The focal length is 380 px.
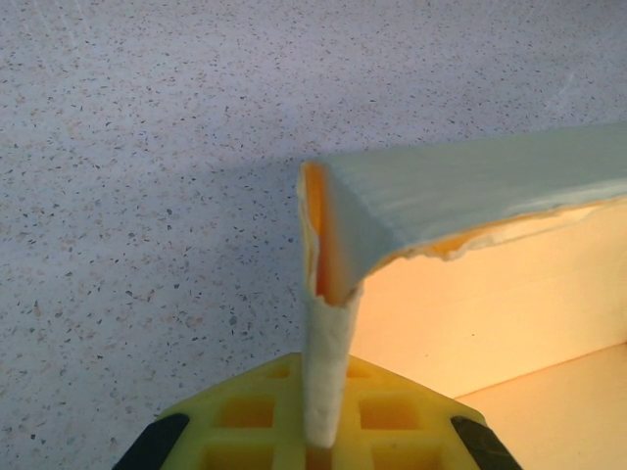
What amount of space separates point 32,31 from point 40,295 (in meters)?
0.243

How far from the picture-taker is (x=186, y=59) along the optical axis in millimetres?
323

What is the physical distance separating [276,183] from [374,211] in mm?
227

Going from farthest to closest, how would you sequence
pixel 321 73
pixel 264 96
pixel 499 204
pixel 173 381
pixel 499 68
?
pixel 499 68
pixel 321 73
pixel 264 96
pixel 173 381
pixel 499 204

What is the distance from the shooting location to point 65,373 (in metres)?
0.189

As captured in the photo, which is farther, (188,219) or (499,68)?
(499,68)

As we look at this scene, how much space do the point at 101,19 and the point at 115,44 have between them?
39mm

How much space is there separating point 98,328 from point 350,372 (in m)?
0.174

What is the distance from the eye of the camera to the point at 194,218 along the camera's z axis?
244 millimetres

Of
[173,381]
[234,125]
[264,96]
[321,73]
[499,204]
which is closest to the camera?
[499,204]

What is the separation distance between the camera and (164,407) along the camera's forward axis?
0.614 ft

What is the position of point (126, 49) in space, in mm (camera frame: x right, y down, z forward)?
(-158, -156, 319)

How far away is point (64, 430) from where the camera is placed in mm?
177

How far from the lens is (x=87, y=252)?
0.223 m

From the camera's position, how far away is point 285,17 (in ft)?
1.236

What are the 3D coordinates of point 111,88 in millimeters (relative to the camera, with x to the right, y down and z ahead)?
(-157, -113, 293)

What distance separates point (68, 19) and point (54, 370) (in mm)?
303

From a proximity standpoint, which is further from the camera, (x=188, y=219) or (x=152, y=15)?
(x=152, y=15)

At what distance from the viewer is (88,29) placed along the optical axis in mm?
325

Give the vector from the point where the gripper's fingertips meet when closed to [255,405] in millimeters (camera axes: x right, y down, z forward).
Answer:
(-12, -2, -22)

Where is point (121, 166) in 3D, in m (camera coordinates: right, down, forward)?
(-0.130, -0.046, 0.257)

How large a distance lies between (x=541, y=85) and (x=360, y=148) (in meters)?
0.225

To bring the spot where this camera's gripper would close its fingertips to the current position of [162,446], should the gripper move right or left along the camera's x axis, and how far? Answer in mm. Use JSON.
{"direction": "left", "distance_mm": 23}

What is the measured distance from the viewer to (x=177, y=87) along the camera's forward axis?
0.304m

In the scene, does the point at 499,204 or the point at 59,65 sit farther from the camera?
the point at 59,65

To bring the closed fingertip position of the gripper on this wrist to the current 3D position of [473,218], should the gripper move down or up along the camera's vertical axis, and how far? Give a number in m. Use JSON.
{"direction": "up", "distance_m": 0.036}

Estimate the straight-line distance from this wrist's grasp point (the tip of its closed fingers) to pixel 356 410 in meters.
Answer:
0.029
